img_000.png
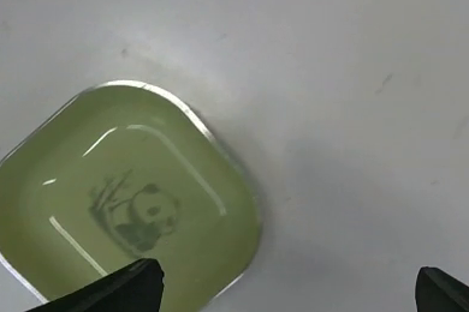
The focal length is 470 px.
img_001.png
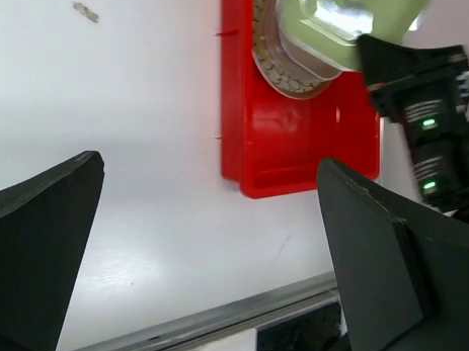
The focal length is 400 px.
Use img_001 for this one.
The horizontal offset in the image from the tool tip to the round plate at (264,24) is 6cm right.
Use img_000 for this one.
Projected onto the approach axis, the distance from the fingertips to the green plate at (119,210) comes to 12cm.
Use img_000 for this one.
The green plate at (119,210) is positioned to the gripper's left.
